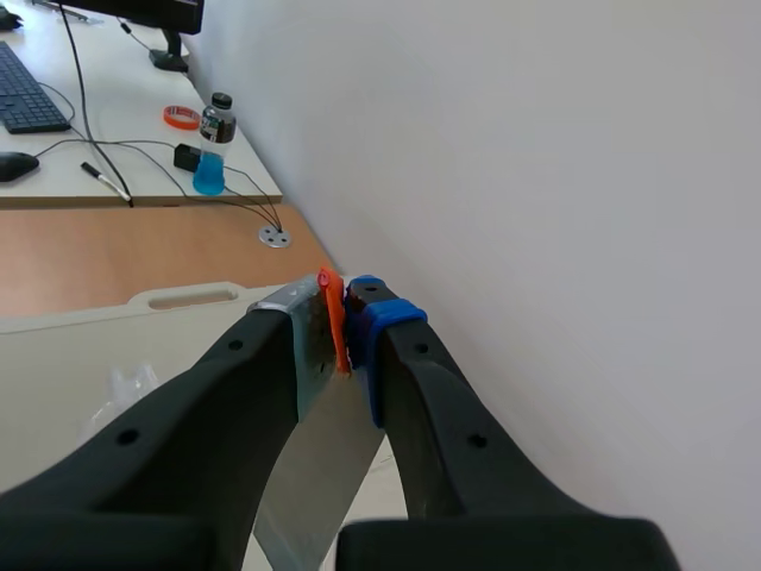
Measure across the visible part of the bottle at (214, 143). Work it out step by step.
Real size ≈ 22.8 cm
Opposite edges: (206, 194), (223, 92)
Size in the image = √((223 - 206)² + (194 - 92)²) = 103 px
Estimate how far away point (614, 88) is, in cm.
53.7
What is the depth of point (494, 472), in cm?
6.0
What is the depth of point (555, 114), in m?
0.597
